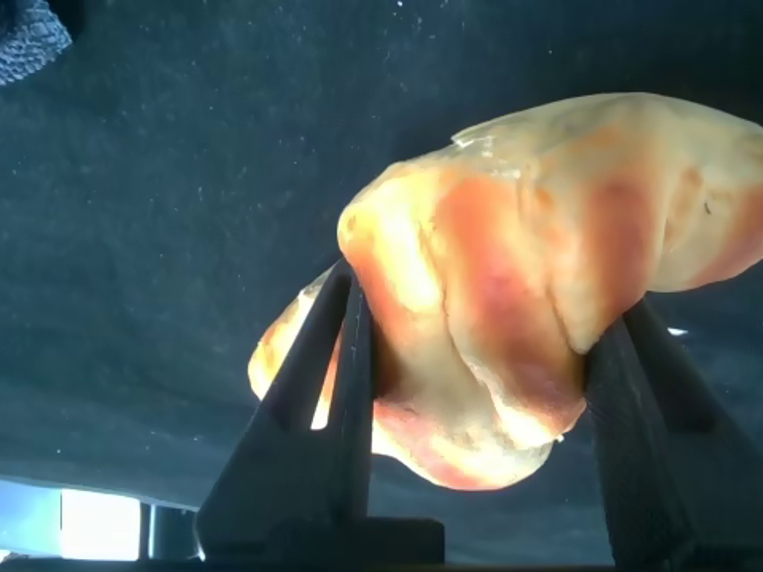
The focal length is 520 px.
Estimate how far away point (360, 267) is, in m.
0.11
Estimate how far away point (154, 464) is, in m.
0.23
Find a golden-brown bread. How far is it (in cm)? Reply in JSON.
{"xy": [600, 199], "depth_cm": 9.6}
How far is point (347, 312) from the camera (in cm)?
11.7
